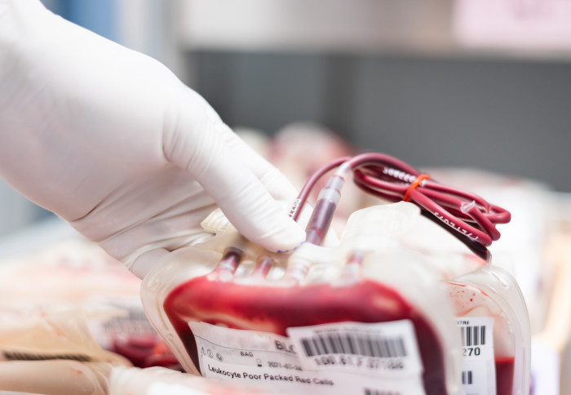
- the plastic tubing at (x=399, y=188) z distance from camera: 479 mm
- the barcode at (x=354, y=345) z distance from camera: 392 mm
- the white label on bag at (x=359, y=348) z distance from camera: 392 mm
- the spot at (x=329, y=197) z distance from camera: 450 mm
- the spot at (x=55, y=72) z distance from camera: 411 mm
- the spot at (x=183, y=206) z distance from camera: 476 mm
